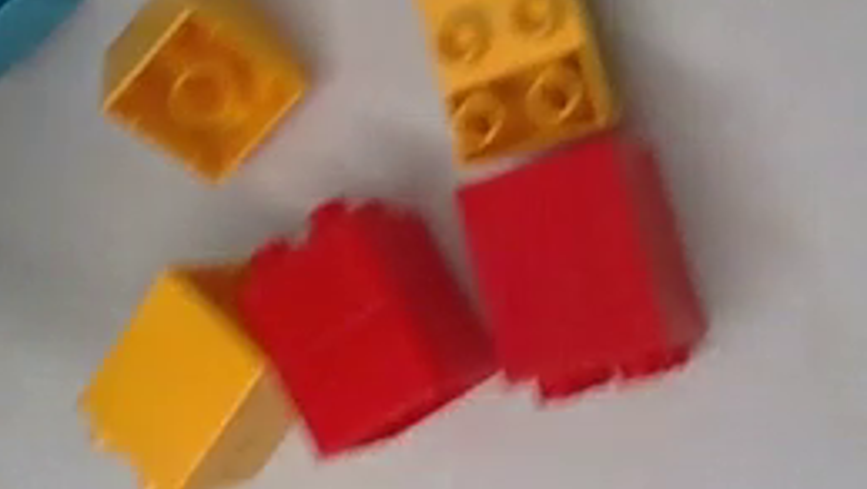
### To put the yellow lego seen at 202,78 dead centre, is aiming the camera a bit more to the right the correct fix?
no

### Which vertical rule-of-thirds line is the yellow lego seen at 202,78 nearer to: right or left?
left

